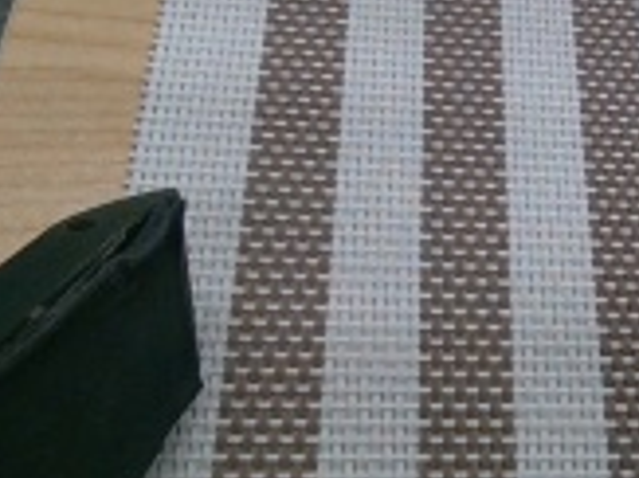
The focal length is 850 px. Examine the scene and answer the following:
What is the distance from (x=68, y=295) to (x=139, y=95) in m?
0.05

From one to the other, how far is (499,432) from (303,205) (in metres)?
0.04

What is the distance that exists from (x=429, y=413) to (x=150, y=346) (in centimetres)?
3.6

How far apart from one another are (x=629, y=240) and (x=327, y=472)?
48 millimetres

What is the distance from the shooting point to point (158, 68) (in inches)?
4.80

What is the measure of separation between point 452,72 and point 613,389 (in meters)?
0.05

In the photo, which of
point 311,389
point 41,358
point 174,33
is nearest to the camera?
point 41,358

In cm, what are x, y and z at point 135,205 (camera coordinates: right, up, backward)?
(-1.7, 0.3, -8.6)

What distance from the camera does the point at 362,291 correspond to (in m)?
0.11

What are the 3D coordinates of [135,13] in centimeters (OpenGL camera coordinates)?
(-2.5, 3.2, -12.6)

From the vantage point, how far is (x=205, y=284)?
0.361 ft

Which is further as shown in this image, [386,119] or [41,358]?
[386,119]

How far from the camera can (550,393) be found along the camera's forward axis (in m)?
0.10

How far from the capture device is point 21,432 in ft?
0.22

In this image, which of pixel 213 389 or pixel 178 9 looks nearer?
pixel 213 389

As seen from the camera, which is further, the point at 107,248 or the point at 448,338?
the point at 448,338

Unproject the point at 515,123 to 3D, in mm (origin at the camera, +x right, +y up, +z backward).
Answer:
(27, 16, -116)

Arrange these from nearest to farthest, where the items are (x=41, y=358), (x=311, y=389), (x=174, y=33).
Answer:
(x=41, y=358)
(x=311, y=389)
(x=174, y=33)

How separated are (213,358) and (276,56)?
0.04m

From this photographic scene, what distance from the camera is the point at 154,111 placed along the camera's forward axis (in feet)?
0.39

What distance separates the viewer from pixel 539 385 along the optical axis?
0.10m

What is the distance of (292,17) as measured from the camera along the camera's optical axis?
0.12 m

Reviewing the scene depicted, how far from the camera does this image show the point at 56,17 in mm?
126
